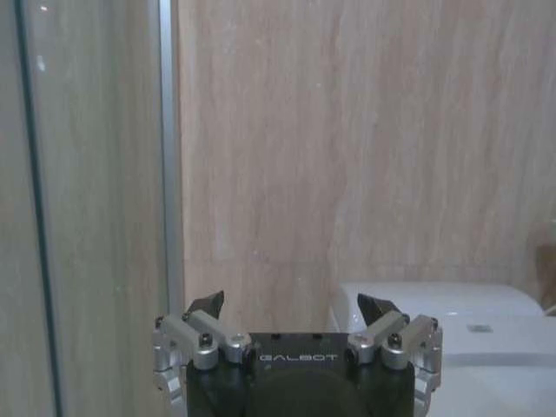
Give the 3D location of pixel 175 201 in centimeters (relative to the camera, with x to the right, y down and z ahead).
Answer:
(-24.4, -1.9, 64.6)

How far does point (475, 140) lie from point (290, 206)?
47.8 centimetres

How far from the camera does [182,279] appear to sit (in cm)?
69.9

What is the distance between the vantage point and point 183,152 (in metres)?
0.660

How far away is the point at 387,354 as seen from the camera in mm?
120

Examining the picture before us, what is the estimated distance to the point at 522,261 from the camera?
0.754 metres

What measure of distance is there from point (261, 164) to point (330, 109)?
0.627ft

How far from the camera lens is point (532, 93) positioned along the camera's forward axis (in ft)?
2.245

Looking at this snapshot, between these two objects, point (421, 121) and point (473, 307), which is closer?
point (473, 307)

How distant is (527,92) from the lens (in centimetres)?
68.3

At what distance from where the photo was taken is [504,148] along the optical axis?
70.1cm

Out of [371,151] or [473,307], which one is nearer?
[473,307]

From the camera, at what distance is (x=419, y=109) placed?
67.1 centimetres

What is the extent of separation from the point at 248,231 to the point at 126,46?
39.5 cm

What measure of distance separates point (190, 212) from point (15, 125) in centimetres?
37.6

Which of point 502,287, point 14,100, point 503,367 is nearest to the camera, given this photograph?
point 503,367

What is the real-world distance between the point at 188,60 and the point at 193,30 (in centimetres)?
5.0

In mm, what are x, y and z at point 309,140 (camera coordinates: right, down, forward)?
(68, -128, 668)

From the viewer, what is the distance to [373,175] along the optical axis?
68.9cm

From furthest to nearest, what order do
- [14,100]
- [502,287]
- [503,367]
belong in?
[502,287] > [14,100] > [503,367]

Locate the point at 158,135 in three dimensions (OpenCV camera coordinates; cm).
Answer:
(-26.7, -12.6, 61.1)

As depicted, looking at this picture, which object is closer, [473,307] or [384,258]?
[473,307]

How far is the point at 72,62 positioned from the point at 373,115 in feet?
2.119
